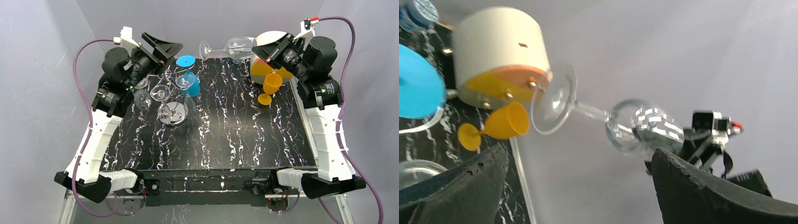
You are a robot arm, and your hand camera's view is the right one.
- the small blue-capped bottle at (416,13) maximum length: 9 centimeters
